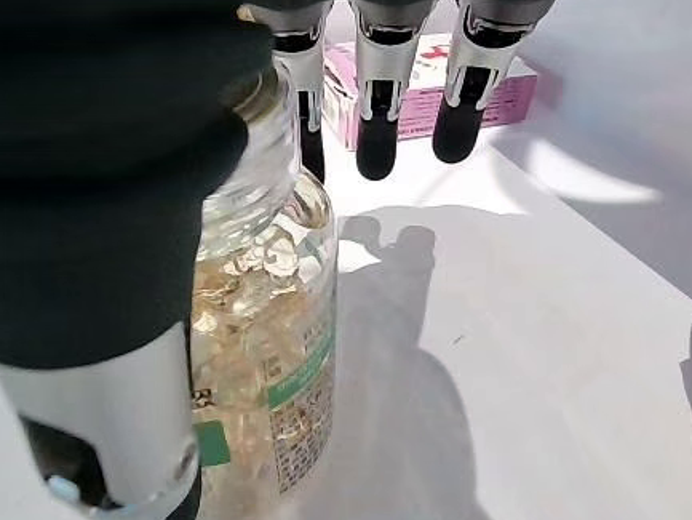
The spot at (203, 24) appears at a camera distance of five centimetres.
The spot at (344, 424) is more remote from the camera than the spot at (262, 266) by four centimetres.
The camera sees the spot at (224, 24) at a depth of five centimetres.
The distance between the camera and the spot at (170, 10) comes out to five centimetres.
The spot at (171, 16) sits five centimetres from the camera.
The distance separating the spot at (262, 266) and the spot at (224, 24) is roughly six centimetres.
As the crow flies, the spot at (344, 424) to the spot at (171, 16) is thirteen centimetres.
